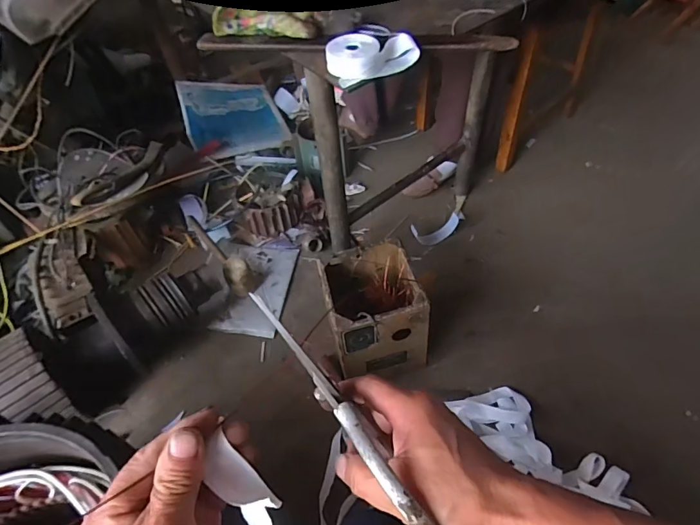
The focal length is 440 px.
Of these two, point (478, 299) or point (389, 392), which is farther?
point (478, 299)

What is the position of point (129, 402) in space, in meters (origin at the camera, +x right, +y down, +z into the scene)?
(-0.499, 0.317, 0.992)

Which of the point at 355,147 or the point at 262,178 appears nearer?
the point at 262,178

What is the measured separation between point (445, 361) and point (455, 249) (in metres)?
0.373

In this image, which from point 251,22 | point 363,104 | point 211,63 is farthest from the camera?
point 211,63

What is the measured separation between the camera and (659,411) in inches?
36.05

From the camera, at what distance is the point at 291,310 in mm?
1136

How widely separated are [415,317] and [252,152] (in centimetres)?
92.5

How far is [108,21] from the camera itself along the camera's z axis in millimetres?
1711

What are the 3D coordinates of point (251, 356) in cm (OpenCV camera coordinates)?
(-23.4, 22.5, 104.6)

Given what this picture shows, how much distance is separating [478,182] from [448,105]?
267 millimetres

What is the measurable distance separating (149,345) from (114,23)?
1413mm

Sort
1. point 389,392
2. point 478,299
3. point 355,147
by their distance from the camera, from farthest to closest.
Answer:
point 355,147 → point 478,299 → point 389,392

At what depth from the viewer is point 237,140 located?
1493 millimetres

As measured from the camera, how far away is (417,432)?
269 millimetres

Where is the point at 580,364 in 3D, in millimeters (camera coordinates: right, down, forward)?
(528, 233, 1003)

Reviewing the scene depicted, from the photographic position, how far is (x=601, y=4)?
1.283 m

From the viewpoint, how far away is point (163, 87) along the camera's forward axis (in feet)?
5.612

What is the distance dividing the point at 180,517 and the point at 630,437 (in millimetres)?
1000

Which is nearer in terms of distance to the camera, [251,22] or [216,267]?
[251,22]

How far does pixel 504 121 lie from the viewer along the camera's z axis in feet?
4.234

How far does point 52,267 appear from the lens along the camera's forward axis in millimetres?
1005

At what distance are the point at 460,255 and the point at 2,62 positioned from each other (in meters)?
1.171
